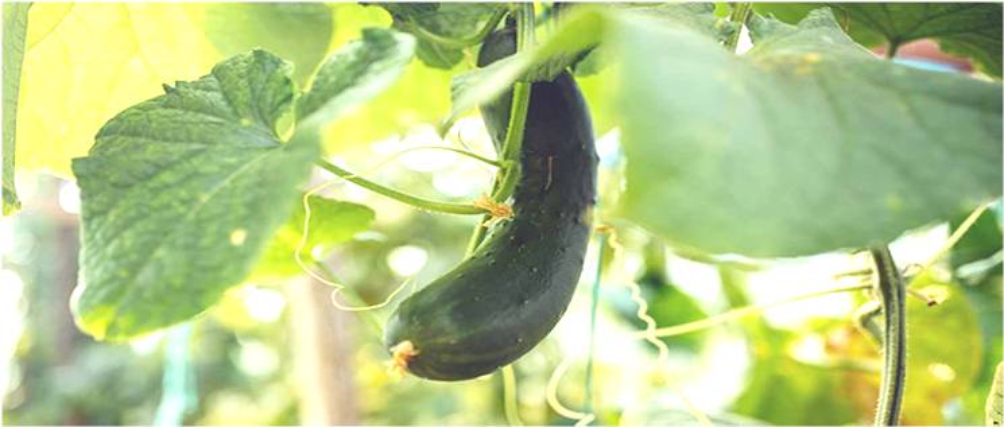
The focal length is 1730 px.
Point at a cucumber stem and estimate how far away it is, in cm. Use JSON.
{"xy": [402, 195], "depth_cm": 67.9}
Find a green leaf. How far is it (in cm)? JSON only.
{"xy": [795, 139], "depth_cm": 54.2}
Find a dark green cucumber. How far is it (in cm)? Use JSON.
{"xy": [514, 251], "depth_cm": 72.5}
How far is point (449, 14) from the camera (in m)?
0.844
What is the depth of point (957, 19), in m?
0.892
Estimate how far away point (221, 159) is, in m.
0.614
